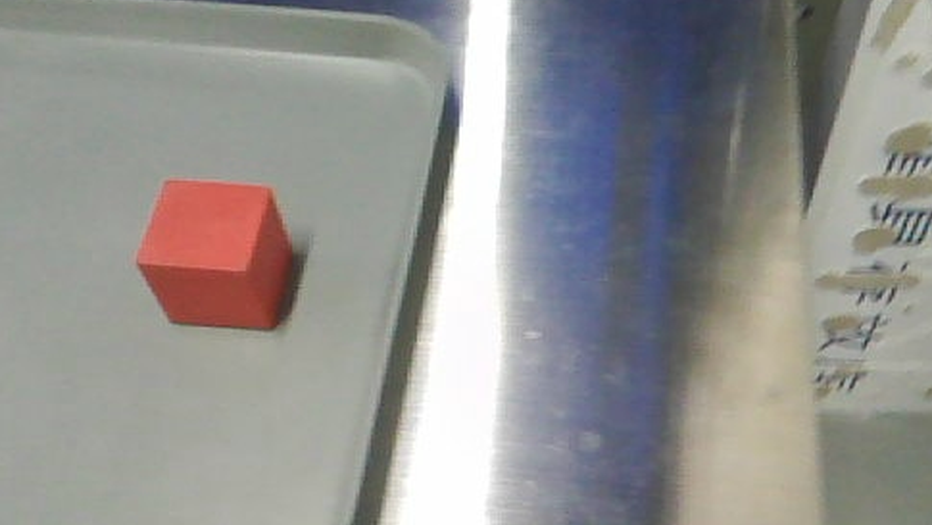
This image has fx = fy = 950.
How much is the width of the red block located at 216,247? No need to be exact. Roughly 2 in
